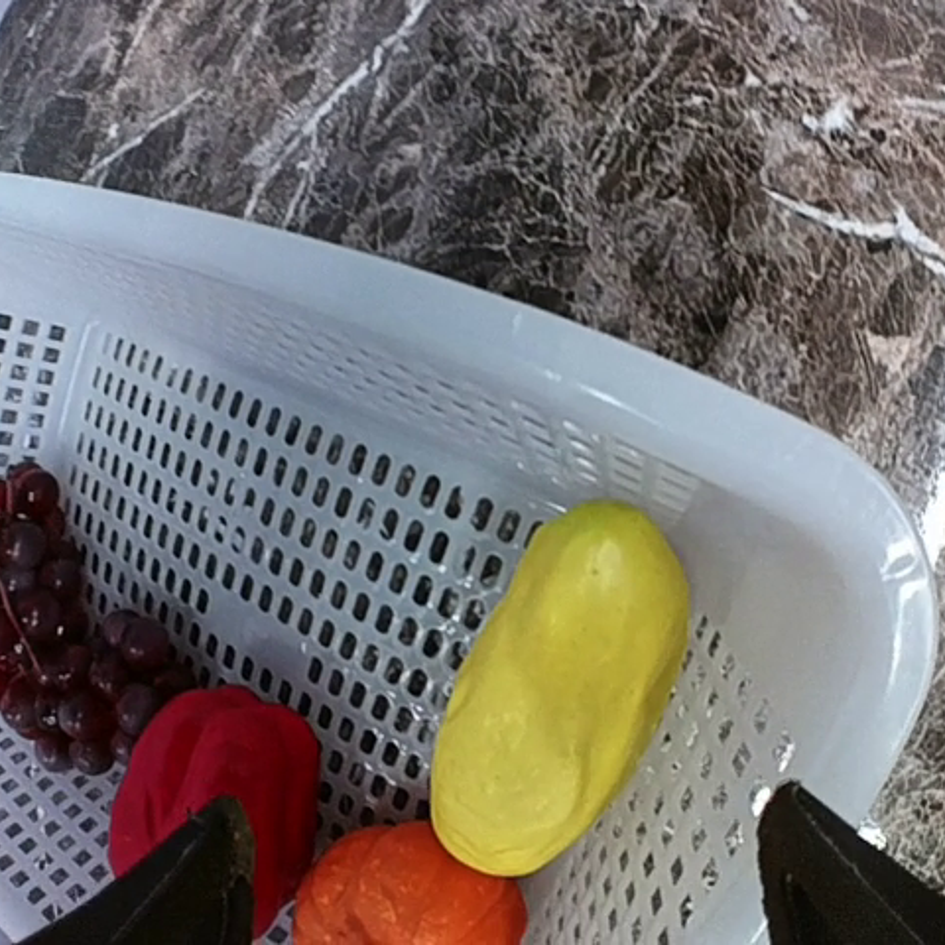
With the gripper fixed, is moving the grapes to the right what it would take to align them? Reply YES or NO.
YES.
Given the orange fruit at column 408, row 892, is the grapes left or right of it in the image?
left
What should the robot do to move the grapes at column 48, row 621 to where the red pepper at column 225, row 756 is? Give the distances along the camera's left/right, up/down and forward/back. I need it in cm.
right by 9.3, down by 3.1, back by 3.5
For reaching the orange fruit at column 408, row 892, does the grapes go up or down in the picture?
down
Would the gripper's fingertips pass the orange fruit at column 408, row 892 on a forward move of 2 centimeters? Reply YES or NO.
NO.
